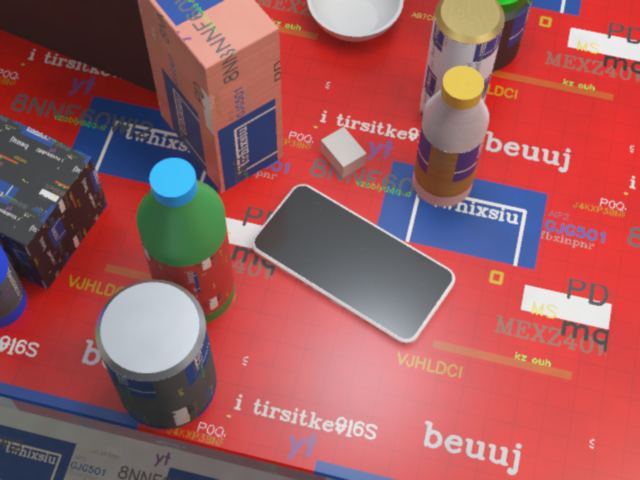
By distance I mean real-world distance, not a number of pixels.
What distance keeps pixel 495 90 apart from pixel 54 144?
0.382m

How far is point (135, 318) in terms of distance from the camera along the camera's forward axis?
0.732 m

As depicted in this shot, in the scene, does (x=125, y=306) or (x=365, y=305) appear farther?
(x=365, y=305)

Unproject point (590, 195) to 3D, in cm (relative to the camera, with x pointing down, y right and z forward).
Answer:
(-3.7, 22.5, 90.9)

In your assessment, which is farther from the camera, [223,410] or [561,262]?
[561,262]

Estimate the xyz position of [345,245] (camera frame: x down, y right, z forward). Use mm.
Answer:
(4, 20, 875)

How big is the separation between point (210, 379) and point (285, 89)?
0.954ft

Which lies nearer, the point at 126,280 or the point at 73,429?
the point at 126,280

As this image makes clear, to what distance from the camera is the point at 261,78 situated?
2.648ft

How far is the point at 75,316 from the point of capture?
2.795 feet

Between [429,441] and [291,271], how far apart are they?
0.171 metres

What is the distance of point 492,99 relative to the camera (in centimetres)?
95.3

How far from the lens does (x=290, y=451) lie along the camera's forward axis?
803 mm

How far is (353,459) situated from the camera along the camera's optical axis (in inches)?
31.54

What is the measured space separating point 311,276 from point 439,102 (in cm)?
17.0

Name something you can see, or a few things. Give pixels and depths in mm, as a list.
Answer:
- can [157,353]: 721 mm
- block [343,152]: 905 mm

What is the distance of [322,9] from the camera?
3.231 ft

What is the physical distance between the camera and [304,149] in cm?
92.6
